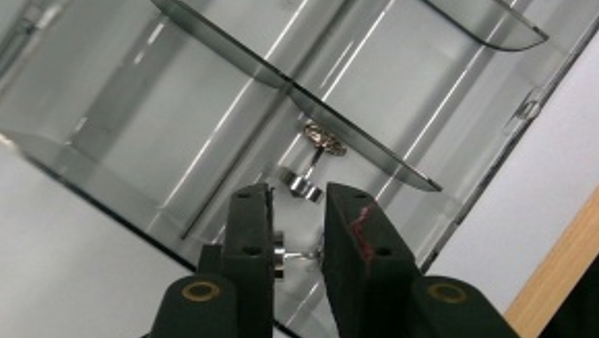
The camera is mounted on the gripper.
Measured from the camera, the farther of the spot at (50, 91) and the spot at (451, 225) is the spot at (50, 91).
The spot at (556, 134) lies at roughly 0.180 m from the camera.
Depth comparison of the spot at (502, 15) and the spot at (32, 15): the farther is the spot at (502, 15).
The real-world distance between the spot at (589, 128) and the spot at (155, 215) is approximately 0.165 m.
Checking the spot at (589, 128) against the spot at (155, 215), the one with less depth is the spot at (155, 215).
